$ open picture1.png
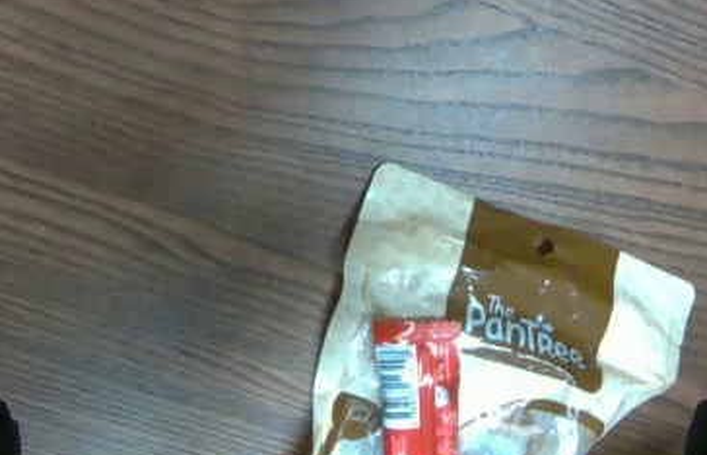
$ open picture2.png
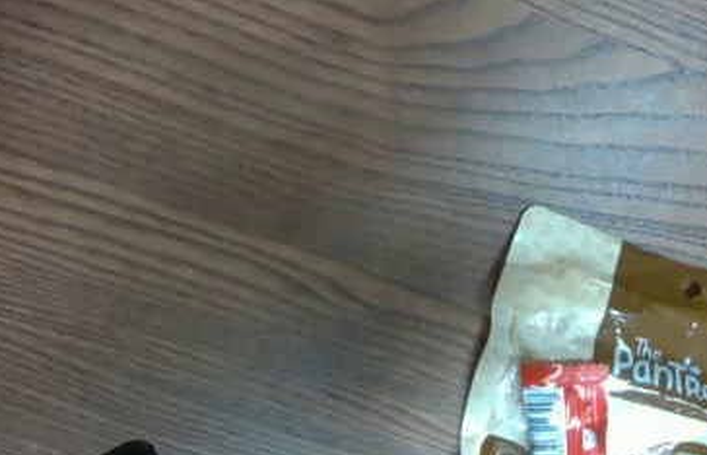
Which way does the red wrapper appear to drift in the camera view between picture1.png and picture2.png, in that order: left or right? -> right
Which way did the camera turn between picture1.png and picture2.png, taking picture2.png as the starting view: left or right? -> right
